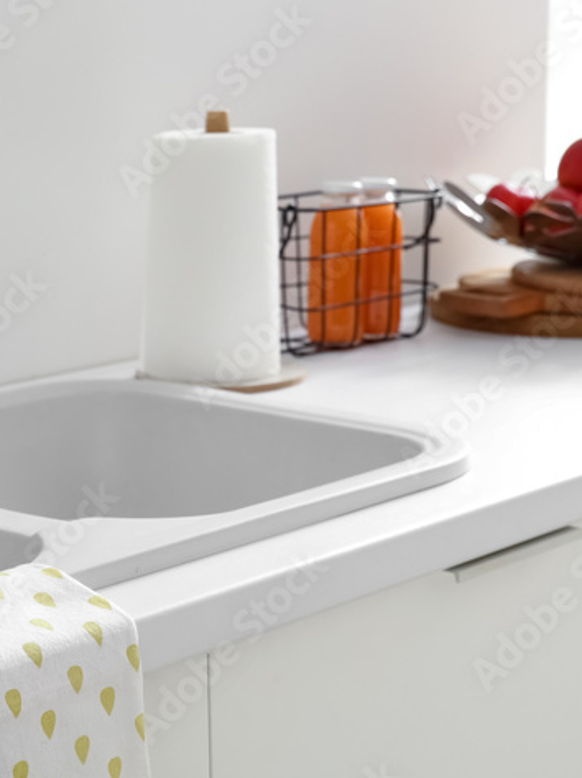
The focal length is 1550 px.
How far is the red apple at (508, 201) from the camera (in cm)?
183.2
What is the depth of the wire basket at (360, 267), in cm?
173.2
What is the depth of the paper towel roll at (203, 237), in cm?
151.0
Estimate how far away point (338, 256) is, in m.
1.723
